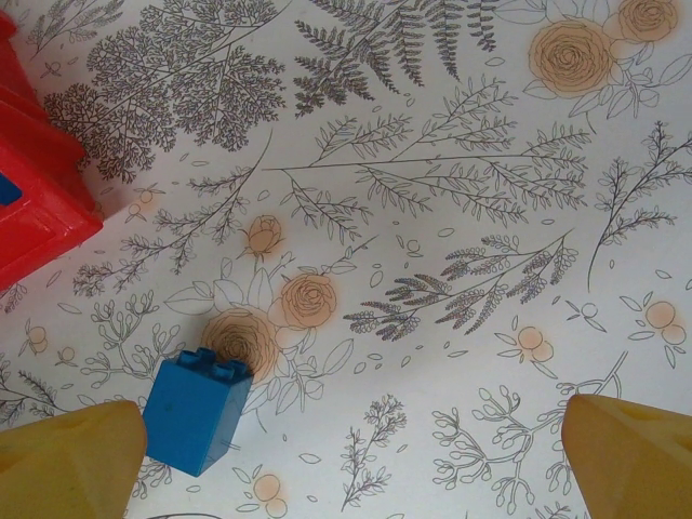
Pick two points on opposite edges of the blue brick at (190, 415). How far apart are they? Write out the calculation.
Physical span ≈ 5.0 cm
Edge pixels: (172, 466), (214, 352)
Span in the image = √((214 - 172)² + (466 - 352)²) = 121 px
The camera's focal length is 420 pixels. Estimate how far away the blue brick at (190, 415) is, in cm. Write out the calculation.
Distance = focal length × physical span / span in the image = 420 × 5.0 / 121 = 17.4 cm
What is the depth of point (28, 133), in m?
0.179
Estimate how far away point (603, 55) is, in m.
0.204
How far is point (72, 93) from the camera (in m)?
0.232
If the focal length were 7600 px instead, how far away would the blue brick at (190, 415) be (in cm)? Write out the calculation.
Distance = focal length × physical span / span in the image = 7600 × 5.0 / 121 = 314.0 cm
